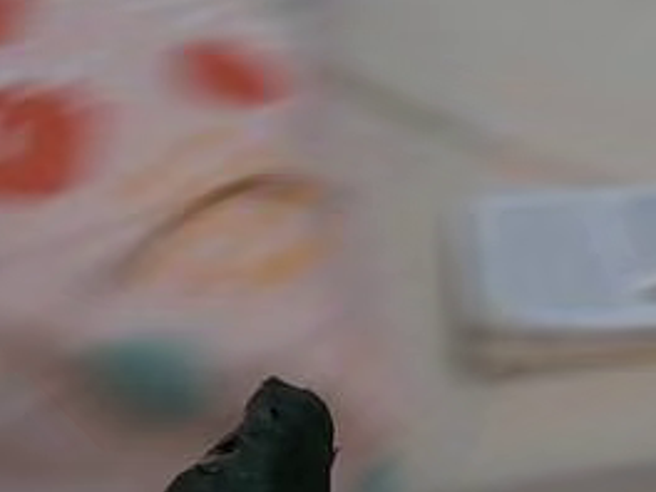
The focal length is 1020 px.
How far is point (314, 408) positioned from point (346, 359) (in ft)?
1.185

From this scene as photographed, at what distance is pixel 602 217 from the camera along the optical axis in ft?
2.020

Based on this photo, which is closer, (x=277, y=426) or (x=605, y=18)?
(x=277, y=426)

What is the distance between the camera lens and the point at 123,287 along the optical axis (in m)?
0.447

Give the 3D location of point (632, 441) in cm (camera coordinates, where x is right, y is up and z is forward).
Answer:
(15.7, -10.2, 51.2)

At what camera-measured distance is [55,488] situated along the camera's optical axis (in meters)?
0.462

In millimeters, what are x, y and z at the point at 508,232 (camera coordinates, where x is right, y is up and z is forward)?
(108, 8, 615)

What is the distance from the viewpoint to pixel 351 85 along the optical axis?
783 mm

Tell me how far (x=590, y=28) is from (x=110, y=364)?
0.517m

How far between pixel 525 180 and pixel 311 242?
8.97 inches

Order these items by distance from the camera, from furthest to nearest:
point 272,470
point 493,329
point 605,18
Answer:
point 605,18
point 493,329
point 272,470

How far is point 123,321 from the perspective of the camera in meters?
0.442

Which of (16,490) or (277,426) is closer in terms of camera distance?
(277,426)

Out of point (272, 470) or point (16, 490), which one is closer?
point (272, 470)

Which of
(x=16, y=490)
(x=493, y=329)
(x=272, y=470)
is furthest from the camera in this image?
(x=493, y=329)

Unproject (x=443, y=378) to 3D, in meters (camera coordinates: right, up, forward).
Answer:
(0.062, -0.073, 0.554)

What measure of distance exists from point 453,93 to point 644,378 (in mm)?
300

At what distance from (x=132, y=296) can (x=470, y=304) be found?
0.667 ft

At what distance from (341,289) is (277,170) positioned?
0.065 m

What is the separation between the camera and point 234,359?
446mm

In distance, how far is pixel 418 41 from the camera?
0.817 meters

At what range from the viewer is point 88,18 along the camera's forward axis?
0.544 m

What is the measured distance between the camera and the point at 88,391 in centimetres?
44.7
